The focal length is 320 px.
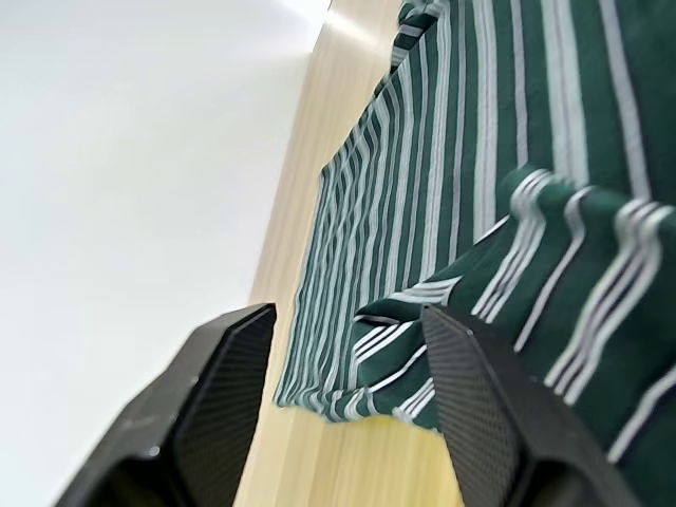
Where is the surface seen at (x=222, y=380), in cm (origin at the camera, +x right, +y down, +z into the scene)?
(-2.5, 2.3, 6.6)

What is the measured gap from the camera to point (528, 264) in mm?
111

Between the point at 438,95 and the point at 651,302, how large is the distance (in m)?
0.184

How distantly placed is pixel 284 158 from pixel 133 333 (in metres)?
0.463

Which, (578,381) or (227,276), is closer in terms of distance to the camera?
(578,381)

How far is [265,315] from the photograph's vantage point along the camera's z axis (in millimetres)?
91

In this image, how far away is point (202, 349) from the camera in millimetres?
67

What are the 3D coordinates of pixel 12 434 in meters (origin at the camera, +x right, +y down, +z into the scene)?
(-0.515, 0.254, 0.484)

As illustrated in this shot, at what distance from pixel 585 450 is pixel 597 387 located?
5.3 cm

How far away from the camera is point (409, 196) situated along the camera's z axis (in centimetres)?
22.4

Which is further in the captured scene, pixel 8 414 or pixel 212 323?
pixel 8 414

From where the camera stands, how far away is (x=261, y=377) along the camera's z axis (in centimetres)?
9.1

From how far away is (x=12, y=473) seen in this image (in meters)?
0.480

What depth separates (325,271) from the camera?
13.42 inches

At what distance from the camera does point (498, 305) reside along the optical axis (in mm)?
116

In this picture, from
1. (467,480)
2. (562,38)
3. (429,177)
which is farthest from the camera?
(429,177)

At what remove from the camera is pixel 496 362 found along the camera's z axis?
2.55 inches

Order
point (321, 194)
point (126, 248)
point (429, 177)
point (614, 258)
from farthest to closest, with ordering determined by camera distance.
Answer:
point (126, 248) → point (321, 194) → point (429, 177) → point (614, 258)

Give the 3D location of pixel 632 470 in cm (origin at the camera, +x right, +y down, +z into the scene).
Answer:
(7.4, 5.1, 8.0)

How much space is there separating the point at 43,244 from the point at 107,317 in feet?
0.501

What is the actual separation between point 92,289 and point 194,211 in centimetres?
22.1

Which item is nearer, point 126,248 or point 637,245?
point 637,245

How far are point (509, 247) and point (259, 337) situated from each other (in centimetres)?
9.4
